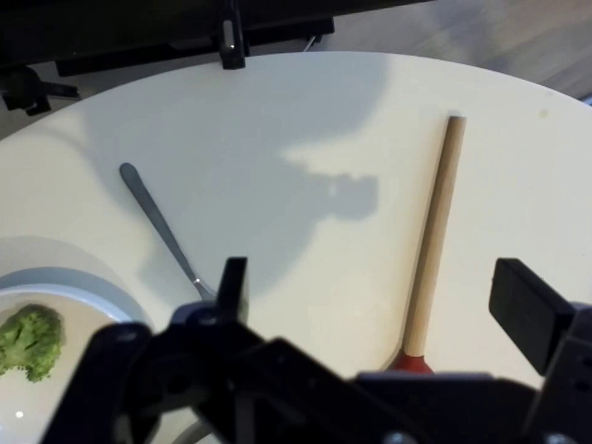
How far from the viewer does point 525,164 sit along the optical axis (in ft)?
1.321

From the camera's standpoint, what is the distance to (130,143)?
14.40 inches

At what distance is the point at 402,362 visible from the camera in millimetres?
431

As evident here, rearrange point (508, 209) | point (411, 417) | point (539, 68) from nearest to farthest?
point (411, 417), point (508, 209), point (539, 68)

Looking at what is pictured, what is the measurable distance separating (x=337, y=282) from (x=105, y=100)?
0.248 metres

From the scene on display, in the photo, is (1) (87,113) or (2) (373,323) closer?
(1) (87,113)

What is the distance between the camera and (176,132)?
0.367 m

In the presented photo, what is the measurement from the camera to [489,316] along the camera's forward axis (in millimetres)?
436

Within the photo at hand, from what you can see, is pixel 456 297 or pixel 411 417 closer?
pixel 411 417

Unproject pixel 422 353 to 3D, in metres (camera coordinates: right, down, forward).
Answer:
(0.119, 0.123, 0.427)

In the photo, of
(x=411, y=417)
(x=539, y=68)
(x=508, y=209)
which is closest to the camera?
(x=411, y=417)

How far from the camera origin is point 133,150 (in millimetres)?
368

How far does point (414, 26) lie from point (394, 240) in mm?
891

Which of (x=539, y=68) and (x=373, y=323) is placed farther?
(x=539, y=68)

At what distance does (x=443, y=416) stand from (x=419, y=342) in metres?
0.353

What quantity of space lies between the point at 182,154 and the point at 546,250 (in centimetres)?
33.9

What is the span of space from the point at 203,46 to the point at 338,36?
809 millimetres

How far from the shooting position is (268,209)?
1.277ft

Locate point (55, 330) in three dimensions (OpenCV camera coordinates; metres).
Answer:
(-0.197, 0.089, 0.367)

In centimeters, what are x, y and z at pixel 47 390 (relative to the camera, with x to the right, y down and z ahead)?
(-22.3, 15.1, 40.0)

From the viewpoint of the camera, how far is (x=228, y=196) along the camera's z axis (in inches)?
15.10

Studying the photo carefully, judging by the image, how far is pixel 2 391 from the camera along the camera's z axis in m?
0.387

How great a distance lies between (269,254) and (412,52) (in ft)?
3.001
